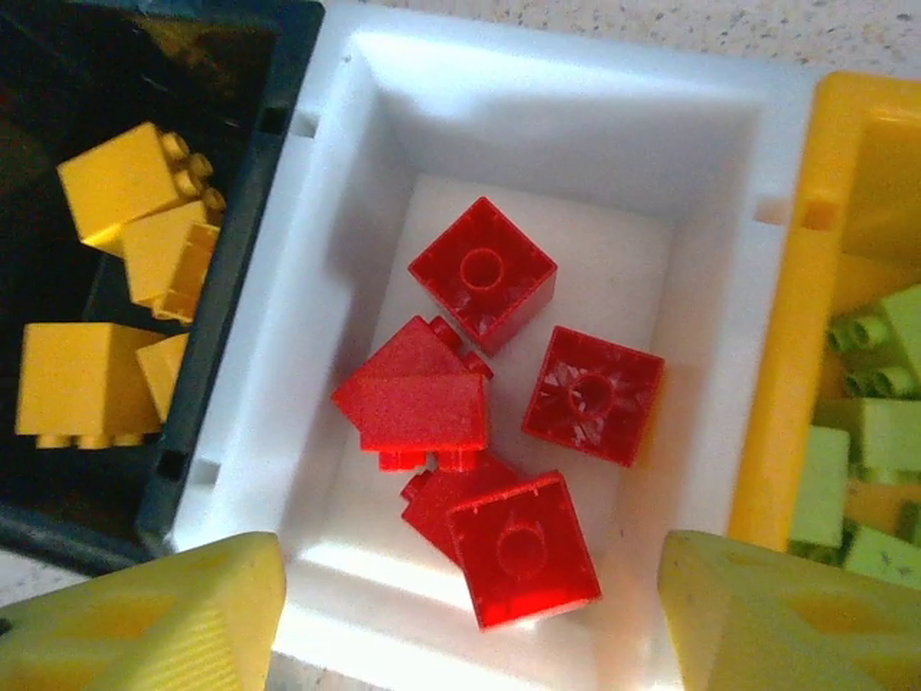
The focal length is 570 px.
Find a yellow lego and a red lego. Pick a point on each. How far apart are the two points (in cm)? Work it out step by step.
Yellow lego: pixel (84, 392), depth: about 18.9 cm
Red lego: pixel (484, 272), depth: about 17.0 cm
Gap in the image plane: about 14.0 cm
Depth gap = 18.9 - 17.0 = 1.9 cm
Distance = sqrt(gap in the image plane^2 + depth gap^2) = sqrt(14.0^2 + 1.9^2) = 14.1 cm
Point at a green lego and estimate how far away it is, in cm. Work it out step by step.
Position in the image: (884, 428)
Opposite edges: (867, 399), (867, 481)
Size in the image = 481 - 399 = 82 px
True size: about 2.4 cm
Distance from the camera = focal length * true size / size in the image = 570 * 2.4 / 82 = 16.7 cm
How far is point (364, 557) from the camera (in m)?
0.200
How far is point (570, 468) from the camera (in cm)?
19.5
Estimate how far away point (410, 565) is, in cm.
19.8
